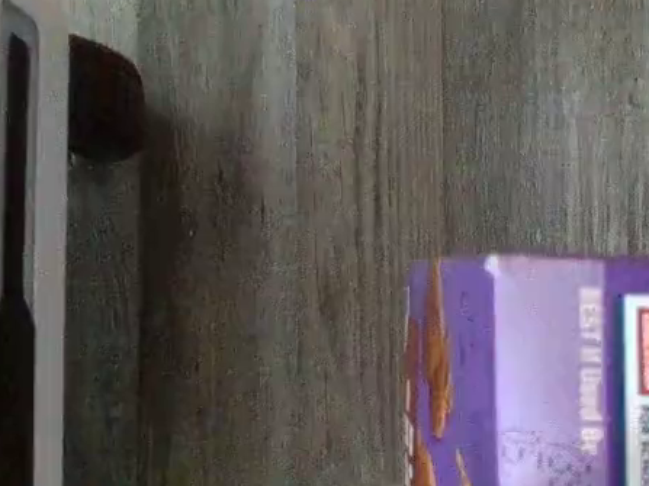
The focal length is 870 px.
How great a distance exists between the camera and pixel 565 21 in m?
0.596

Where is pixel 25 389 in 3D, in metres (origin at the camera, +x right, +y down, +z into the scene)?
(-0.114, 0.056, 0.344)

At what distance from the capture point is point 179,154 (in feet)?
2.033

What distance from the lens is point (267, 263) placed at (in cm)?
60.9

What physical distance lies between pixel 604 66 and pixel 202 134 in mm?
282

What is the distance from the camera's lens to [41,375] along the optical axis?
1.166 feet

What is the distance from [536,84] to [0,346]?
40.4 cm

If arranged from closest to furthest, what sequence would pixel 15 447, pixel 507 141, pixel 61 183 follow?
pixel 15 447
pixel 61 183
pixel 507 141

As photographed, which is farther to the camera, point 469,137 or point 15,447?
point 469,137

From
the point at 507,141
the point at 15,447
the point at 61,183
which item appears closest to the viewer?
the point at 15,447

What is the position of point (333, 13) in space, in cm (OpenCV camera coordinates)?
(0.6, -16.0, 61.3)

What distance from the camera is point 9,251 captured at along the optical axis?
33.4 cm

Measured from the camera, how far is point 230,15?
0.620 metres

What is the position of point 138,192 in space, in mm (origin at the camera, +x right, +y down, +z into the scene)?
(-130, -36, 621)

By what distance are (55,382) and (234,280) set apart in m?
0.248

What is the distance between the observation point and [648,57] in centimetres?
59.0

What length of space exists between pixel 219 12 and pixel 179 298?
0.202 metres

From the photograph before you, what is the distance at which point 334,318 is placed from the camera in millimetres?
603

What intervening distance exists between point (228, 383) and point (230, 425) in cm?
2.9

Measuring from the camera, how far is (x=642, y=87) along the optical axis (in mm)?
589

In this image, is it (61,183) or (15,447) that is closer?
(15,447)

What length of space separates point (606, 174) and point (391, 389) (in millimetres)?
208
